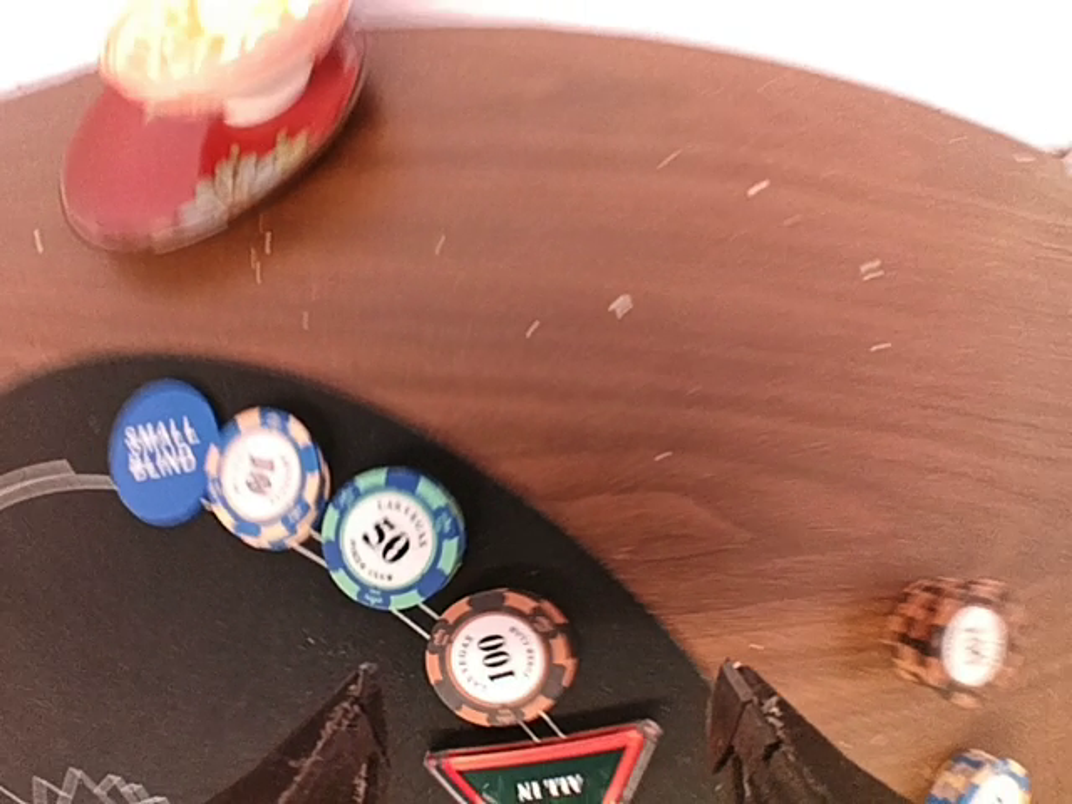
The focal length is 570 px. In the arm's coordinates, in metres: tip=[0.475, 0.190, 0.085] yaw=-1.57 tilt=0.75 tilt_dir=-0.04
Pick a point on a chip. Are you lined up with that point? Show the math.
Chip: at (499, 660)
Going straight down, the gripper lands at: (545, 662)
Gap right in the picture ~ -0.012 m
Gap up in the picture ~ 0.000 m
Picture right, in the arm's axes = (cos(yaw), sin(yaw)) = (cos(-1.57), sin(-1.57)) = (0.001, -1.000)
Picture up, in the arm's axes = (-sin(yaw), cos(yaw)) = (1.000, 0.001)
Move = gap right * picture right + gap up * picture up = -0.012 * (0.001, -1.000) + 0.000 * (1.000, 0.001) = (0.000, 0.012) m
Target = tip + move = (0.475, 0.190) + (0.000, 0.012) = (0.475, 0.202) m
Length of the move = sqrt(0.000**2 + 0.012**2) = 0.012 m
Lined up (within 0.02 m)? 0.012 < 0.02, so yes
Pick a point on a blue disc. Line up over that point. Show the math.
Blue disc: at (164, 431)
Going straight down, the gripper lands at: (545, 662)
Gap right in the picture ~ -0.131 m
Gap up in the picture ~ 0.067 m
Picture right, in the arm's axes = (cos(yaw), sin(yaw)) = (cos(-1.57), sin(-1.57)) = (0.001, -1.000)
Picture up, in the arm's axes = (-sin(yaw), cos(yaw)) = (1.000, 0.001)
Move = gap right * picture right + gap up * picture up = -0.131 * (0.001, -1.000) + 0.067 * (1.000, 0.001) = (0.067, 0.131) m
Target = tip + move = (0.475, 0.190) + (0.067, 0.131) = (0.542, 0.321) m
Length of the move = sqrt(0.067**2 + 0.131**2) = 0.147 m
Lined up to begin with (within 0.02 m)? 0.147 >= 0.02, so no
